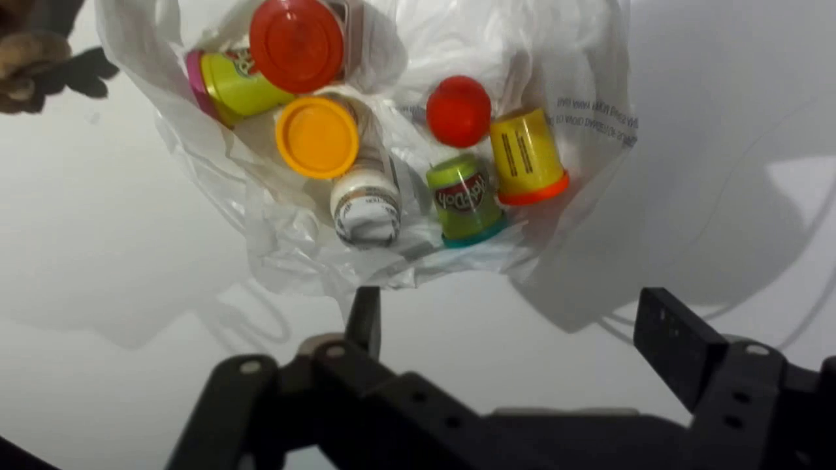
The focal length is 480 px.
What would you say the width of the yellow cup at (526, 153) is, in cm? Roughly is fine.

About 4 cm

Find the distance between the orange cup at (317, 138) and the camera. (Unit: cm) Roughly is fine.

About 30 cm

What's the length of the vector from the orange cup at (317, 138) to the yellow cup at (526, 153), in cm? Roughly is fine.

About 14 cm

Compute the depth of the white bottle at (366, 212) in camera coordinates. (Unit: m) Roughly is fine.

About 0.29 m

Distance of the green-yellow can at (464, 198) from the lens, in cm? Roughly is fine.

About 33 cm

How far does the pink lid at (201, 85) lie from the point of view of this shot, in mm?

About 289 mm

